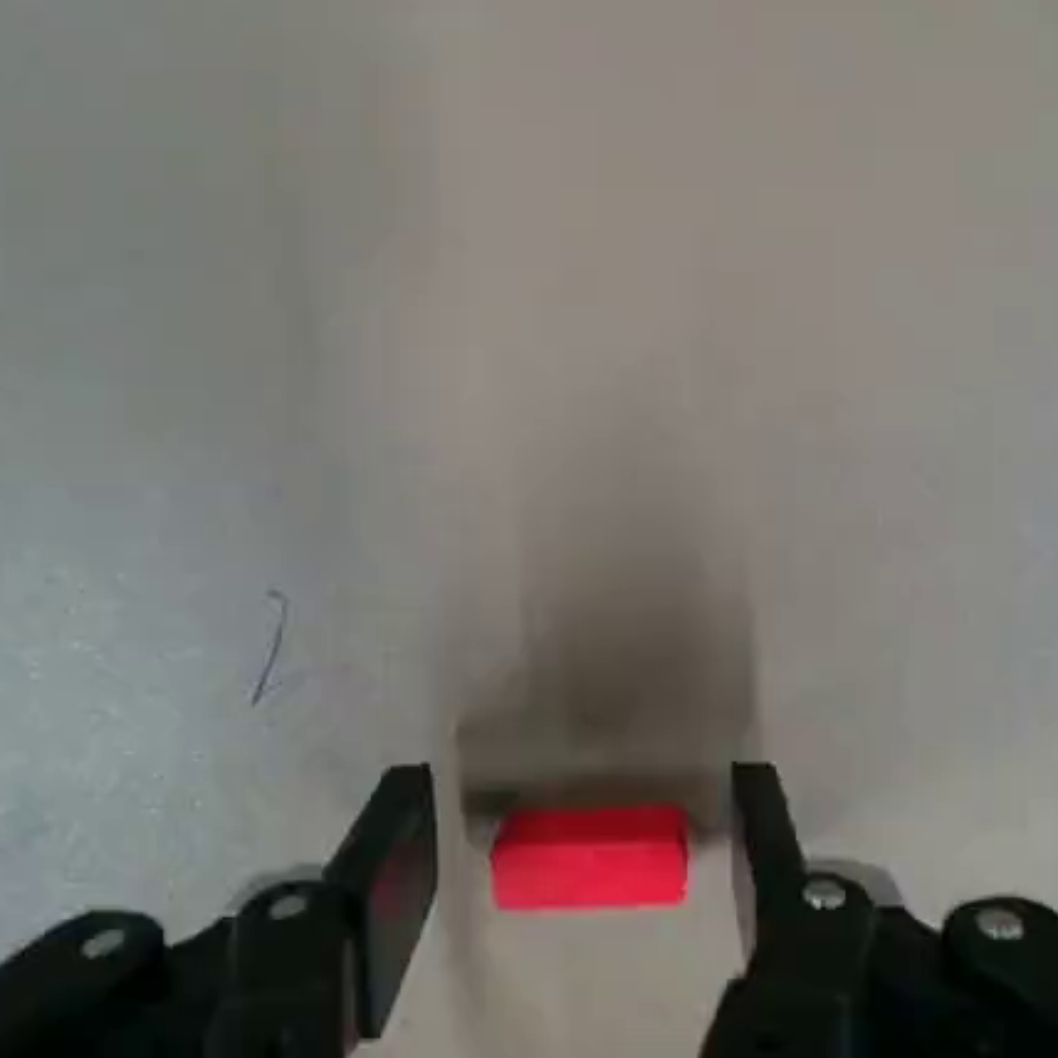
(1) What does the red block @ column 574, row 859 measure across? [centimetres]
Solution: 1.5cm
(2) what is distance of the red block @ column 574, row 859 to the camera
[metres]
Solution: 0.152m
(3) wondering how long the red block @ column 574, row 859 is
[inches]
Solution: 1.2in
